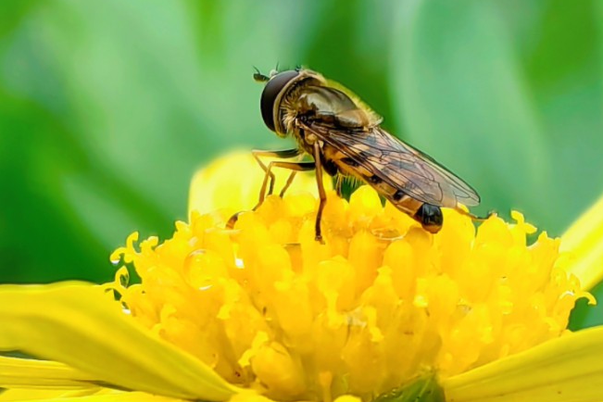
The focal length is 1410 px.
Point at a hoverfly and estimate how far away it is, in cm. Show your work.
Pixel: (351, 148)
Edge pixels: (253, 76), (470, 215)
Apparent span = sqrt((470 - 253)^2 + (215 - 76)^2) = 258 px
True span: about 1.1 cm
Depth = focal length * true span / apparent span = 1410 * 1.1 / 258 = 6.0 cm
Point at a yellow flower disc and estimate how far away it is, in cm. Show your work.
Pixel: (346, 295)
Edge pixels: (120, 295), (584, 295)
Apparent span = 584 - 120 = 464 px
True span: about 1.7 cm
Depth = focal length * true span / apparent span = 1410 * 1.7 / 464 = 5.2 cm
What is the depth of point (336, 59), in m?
0.08
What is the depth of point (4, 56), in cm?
7.8
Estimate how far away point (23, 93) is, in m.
0.08
